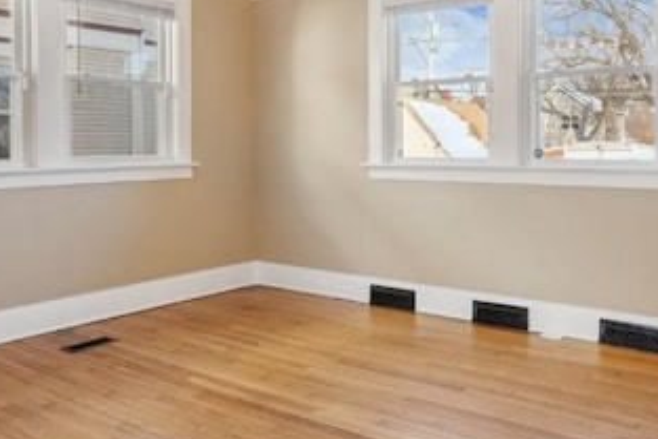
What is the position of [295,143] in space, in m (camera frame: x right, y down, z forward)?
(-0.26, -0.63, 5.54)

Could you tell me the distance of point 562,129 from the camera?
421 centimetres

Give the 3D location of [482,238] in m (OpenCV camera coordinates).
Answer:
(1.04, 0.12, 4.55)

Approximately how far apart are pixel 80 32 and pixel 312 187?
2028 mm

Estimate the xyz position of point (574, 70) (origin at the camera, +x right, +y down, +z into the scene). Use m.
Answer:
(1.53, -0.92, 4.05)

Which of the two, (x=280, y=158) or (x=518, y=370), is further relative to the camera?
(x=280, y=158)

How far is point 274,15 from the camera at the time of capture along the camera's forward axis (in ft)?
18.2

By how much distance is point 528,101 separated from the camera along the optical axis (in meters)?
4.30

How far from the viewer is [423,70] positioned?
482 cm

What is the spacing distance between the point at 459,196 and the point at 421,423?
195 centimetres

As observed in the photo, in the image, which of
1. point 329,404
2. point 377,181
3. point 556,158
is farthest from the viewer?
point 377,181

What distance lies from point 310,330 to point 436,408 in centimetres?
144

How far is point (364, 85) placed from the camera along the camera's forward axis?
16.6ft

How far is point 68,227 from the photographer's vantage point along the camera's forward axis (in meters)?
4.62

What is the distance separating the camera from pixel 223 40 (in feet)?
17.9

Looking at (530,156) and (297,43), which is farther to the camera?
(297,43)

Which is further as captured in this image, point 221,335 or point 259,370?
point 221,335

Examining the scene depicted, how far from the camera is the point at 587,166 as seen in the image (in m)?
4.04

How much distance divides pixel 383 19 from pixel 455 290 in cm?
203

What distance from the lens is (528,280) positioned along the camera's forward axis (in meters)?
4.38

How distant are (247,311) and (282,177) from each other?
121 centimetres

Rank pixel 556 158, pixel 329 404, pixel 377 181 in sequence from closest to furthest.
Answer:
pixel 329 404 < pixel 556 158 < pixel 377 181

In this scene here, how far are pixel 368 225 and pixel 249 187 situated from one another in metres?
1.22
